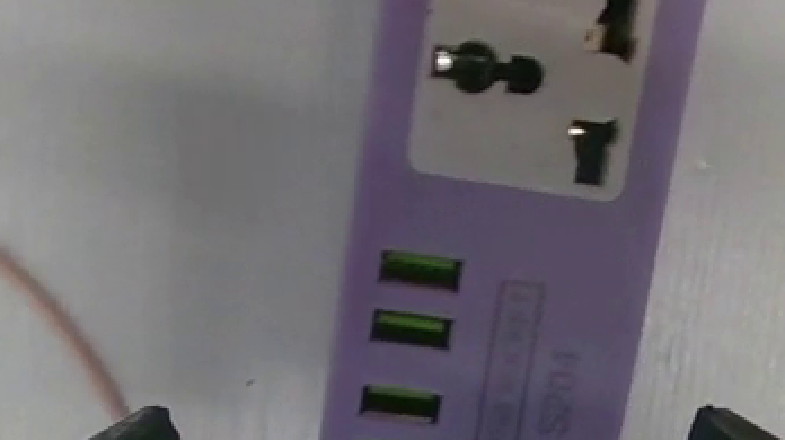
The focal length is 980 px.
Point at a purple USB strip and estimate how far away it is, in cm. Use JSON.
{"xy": [526, 377], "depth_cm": 15.5}
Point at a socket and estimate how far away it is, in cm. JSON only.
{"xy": [513, 179], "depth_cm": 14.8}
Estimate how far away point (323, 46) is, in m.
0.17
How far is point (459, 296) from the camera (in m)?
0.15
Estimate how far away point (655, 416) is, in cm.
19.0
